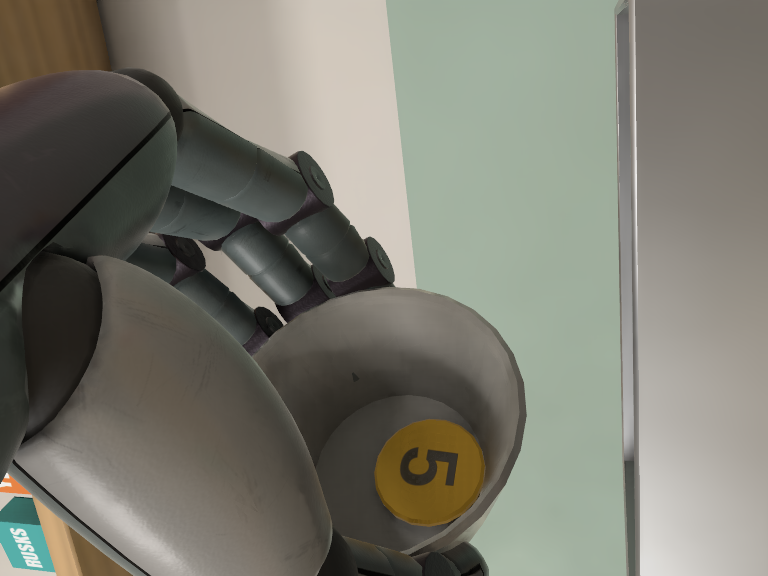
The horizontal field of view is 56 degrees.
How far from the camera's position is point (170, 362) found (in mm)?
83

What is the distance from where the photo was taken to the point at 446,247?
1.489ft

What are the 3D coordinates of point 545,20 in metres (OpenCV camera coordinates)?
(0.088, -0.145, 0.395)

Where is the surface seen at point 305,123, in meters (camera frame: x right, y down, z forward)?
(-0.049, -0.103, 0.454)

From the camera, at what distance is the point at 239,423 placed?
0.290ft

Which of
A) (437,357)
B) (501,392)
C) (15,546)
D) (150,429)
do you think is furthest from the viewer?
(15,546)

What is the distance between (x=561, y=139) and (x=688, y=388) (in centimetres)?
36.3

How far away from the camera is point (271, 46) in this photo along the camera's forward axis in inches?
17.46

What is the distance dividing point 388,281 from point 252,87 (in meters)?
0.301

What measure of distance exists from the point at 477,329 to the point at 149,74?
0.093m

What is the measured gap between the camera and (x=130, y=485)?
0.082 metres

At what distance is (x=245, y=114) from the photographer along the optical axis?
1.518ft

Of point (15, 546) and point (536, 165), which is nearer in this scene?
point (536, 165)

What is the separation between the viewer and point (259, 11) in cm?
43.8

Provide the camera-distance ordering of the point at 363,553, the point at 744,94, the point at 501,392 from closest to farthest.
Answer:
the point at 744,94, the point at 363,553, the point at 501,392

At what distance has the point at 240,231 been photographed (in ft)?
0.625

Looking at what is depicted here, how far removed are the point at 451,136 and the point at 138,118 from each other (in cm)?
33.7

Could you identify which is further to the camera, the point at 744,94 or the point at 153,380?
the point at 153,380

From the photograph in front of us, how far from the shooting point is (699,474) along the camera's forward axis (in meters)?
0.073

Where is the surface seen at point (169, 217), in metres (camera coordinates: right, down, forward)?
(-0.048, -0.016, 0.162)

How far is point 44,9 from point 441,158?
0.807 ft

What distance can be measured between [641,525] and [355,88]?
0.391 meters

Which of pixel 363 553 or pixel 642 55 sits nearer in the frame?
pixel 642 55
